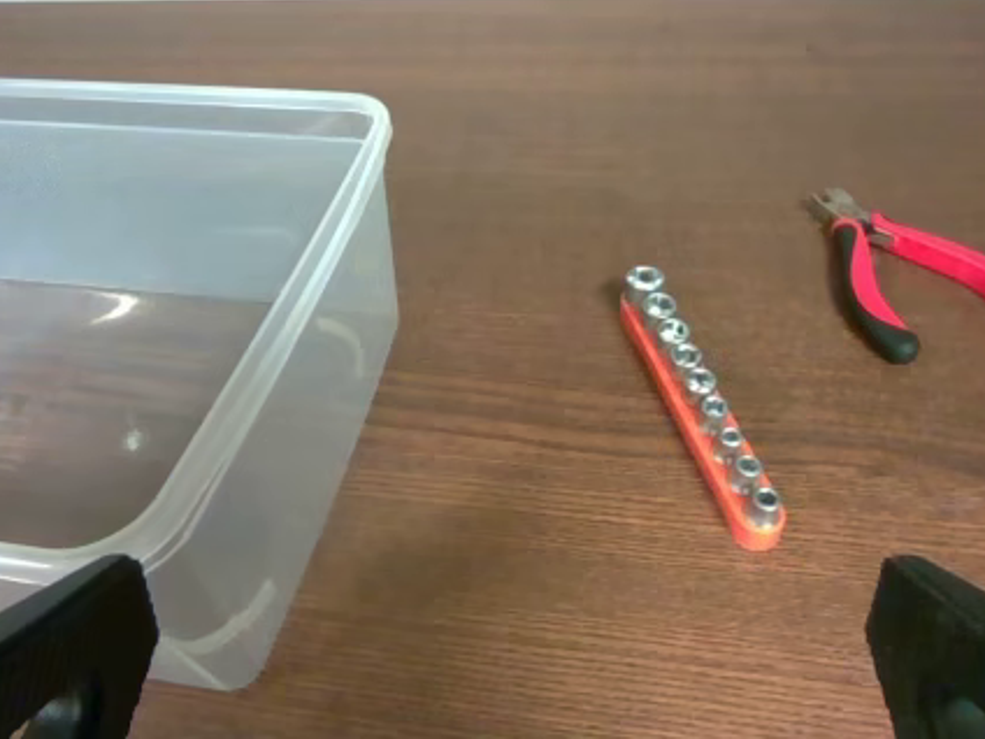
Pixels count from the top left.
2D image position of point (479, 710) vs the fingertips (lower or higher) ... lower
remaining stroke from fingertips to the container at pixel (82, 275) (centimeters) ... 26.0
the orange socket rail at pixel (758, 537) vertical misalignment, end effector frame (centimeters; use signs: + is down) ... 9.1
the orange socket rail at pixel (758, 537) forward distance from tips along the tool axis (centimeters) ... 11.6
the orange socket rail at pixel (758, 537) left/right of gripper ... right
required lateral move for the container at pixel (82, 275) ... left
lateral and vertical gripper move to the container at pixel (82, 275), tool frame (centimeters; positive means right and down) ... -20.1, 5.8
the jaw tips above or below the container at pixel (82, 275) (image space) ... below
